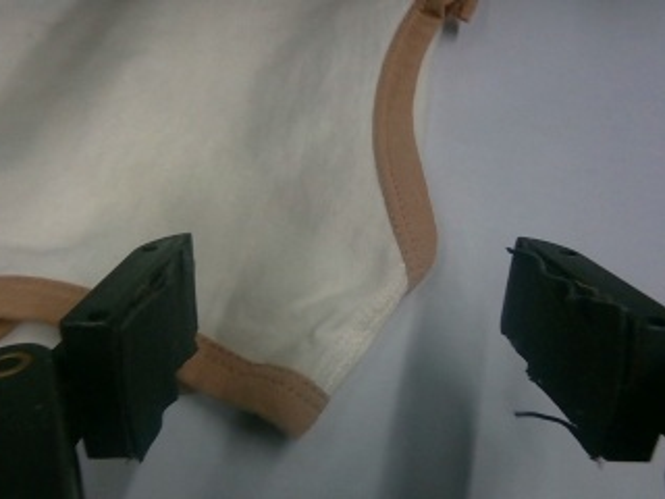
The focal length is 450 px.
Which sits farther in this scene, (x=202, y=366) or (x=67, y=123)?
(x=67, y=123)

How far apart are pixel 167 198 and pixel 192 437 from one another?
70 millimetres

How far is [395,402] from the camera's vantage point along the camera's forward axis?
0.368ft

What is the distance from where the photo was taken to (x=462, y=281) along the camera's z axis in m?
0.13

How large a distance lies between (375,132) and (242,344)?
0.269 ft

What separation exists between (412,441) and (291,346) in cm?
3.7

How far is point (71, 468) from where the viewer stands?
4.7cm

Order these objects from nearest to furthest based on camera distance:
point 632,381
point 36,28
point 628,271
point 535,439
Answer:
1. point 632,381
2. point 535,439
3. point 628,271
4. point 36,28

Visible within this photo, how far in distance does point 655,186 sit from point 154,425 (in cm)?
15.7

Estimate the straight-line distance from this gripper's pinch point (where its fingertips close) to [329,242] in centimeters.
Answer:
2.1

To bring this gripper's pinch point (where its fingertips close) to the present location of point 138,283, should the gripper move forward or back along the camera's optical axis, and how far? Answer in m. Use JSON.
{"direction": "back", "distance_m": 0.041}

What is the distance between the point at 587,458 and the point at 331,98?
128 mm

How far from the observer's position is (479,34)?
17.7 cm

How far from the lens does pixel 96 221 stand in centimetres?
13.1

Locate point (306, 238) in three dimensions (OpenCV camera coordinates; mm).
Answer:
(-8, -3, 132)

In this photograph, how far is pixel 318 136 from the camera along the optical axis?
0.15 meters

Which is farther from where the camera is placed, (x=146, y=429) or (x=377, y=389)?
(x=377, y=389)

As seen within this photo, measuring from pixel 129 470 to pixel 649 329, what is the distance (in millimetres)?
106

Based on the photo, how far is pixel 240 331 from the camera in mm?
118

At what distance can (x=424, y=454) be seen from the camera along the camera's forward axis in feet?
0.35

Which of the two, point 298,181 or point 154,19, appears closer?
point 298,181

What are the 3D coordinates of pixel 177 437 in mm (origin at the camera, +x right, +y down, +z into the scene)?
(-37, 45, 105)

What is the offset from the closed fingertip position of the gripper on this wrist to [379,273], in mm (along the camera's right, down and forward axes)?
(9, -1, 14)

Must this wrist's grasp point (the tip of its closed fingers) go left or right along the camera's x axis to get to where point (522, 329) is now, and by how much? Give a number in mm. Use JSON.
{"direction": "right", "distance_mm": 34}

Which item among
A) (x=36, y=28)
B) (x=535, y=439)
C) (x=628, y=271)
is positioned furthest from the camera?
(x=36, y=28)

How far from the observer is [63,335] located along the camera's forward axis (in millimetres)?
62

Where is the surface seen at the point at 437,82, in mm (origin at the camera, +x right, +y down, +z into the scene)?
(37, -60, 164)
